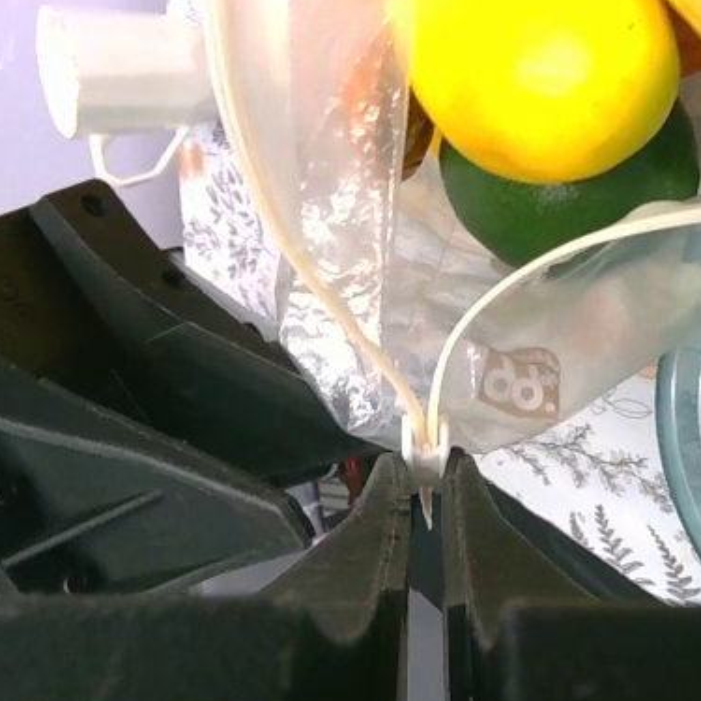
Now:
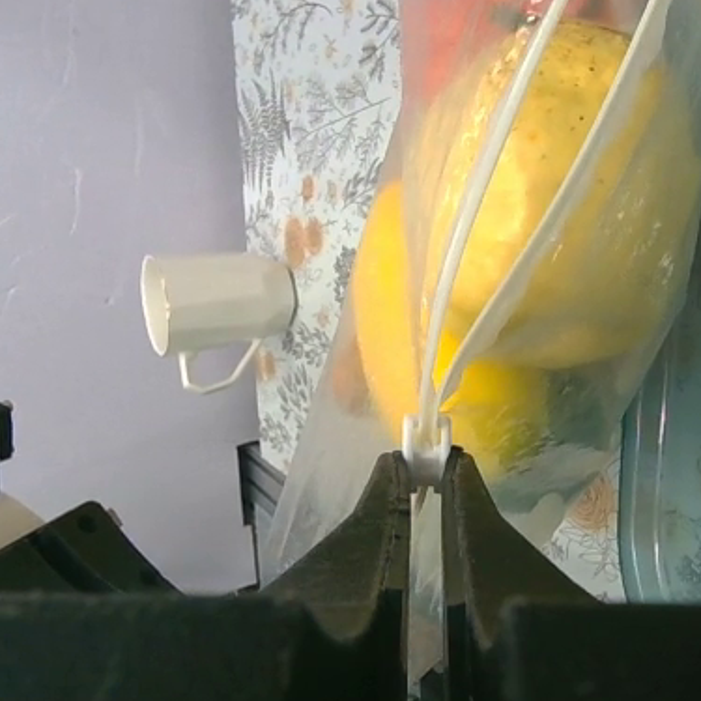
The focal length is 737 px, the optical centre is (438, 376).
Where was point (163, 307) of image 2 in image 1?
[70, 76]
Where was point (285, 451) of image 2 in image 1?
[214, 259]
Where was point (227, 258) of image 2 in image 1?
[145, 22]
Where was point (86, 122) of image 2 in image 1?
out of view
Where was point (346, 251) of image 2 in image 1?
[297, 21]
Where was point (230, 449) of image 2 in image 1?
hidden
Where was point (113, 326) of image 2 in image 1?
[3, 99]
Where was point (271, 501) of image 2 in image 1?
hidden
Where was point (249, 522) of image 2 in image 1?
hidden
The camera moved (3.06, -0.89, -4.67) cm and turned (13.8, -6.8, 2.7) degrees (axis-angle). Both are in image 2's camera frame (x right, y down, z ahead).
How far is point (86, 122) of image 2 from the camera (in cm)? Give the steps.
Same point in image 1: out of view, so can't triangulate
Depth by eye ≈ 66.1 cm
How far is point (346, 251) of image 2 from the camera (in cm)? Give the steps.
Same point in image 1: (297, 21)
Lens distortion: small
Without the rotation = (297, 21) rotated by (-13.8, 6.8, -2.7) degrees = (383, 228)
Shift in x = 383 - 346 = 37 px
Pixels from centre = 383 - 438 = -55 px
Depth = (focal length · move right - pixels from centre · move ahead) / shift = (737 · 3.06 - (-55) · (-4.67)) / 37 = (2255.22 - 256.85) / 37 = 1998.37 / 37 = 54.0 cm
